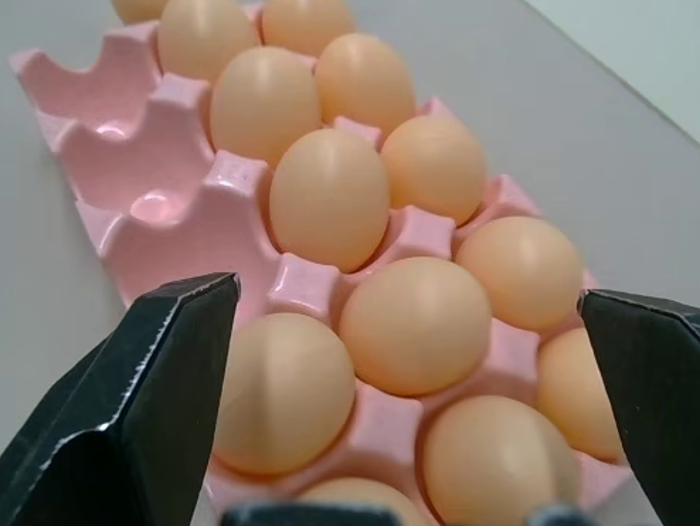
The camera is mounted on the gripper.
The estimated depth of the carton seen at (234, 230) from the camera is 18cm.
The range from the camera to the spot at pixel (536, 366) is 16cm.
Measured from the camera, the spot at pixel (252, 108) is 19cm away.
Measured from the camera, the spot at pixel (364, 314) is 15cm away.
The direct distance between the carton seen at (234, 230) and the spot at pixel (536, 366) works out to 10cm.
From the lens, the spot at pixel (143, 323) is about 7cm away.
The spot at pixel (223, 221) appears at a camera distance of 18cm.
